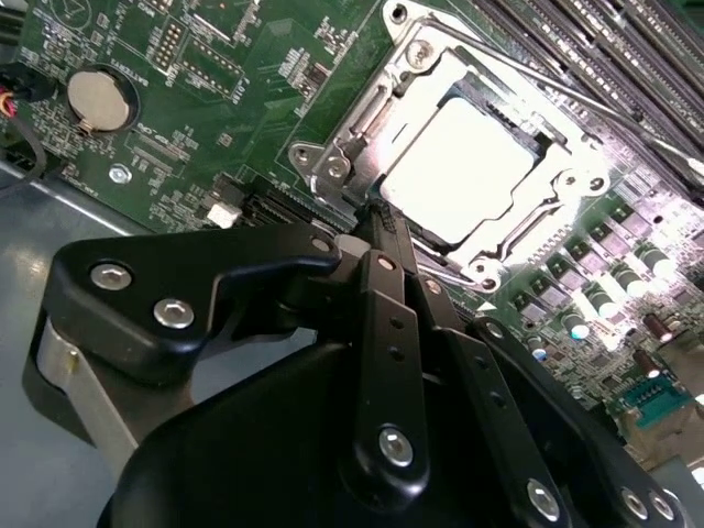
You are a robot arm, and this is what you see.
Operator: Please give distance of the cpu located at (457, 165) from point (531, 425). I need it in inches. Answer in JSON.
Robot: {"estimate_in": 3.4}
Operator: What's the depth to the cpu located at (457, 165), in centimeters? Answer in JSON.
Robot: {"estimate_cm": 15.1}
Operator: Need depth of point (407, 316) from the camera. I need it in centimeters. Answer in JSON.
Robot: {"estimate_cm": 9.9}
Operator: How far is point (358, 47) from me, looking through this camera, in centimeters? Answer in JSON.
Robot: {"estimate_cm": 14.0}
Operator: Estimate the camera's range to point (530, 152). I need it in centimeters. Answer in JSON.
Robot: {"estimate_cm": 14.9}
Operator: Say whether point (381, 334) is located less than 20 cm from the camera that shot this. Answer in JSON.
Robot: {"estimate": true}
